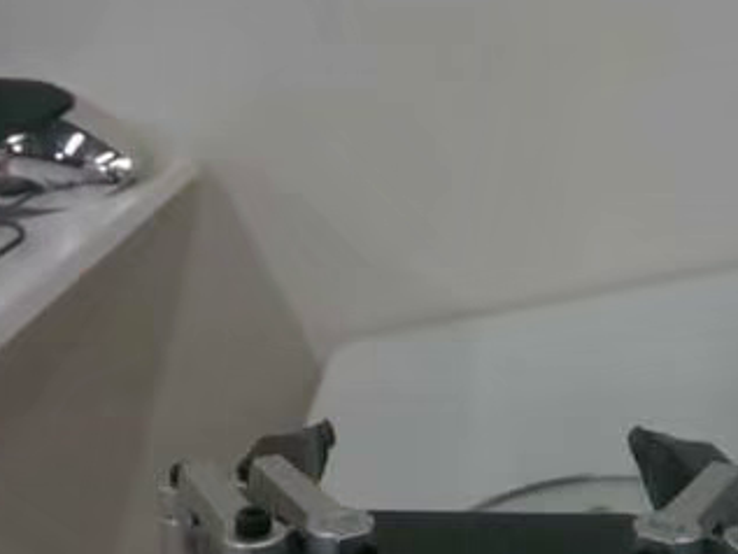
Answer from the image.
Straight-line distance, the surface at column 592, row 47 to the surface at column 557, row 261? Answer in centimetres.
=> 19.1 cm
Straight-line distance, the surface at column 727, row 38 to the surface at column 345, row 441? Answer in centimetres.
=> 44.1 cm
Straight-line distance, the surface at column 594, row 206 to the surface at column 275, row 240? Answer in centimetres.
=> 29.2 cm
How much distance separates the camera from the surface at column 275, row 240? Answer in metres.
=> 0.720 m
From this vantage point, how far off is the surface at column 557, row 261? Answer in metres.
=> 0.685 m
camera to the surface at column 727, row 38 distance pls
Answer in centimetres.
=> 58.7 cm
